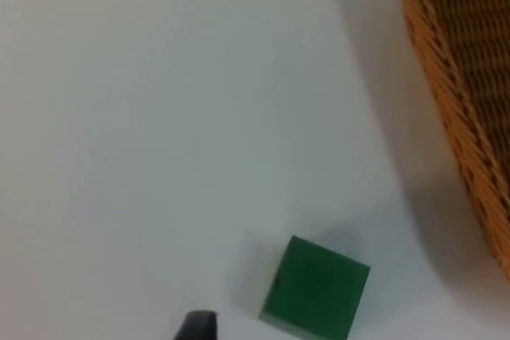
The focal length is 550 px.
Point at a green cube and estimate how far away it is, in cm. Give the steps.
Location: (312, 301)
Opposite edges: (275, 278), (356, 310)
Size in the image = sqrt((356 - 275)^2 + (310 - 278)^2) = 87 px
Physical size: about 4.9 cm
Distance from the camera = focal length * physical size / size in the image = 550 * 4.9 / 87 = 31.0 cm
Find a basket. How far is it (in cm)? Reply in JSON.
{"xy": [461, 11], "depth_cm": 43.6}
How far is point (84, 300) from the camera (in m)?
0.36
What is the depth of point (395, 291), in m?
0.37
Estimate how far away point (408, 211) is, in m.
0.39
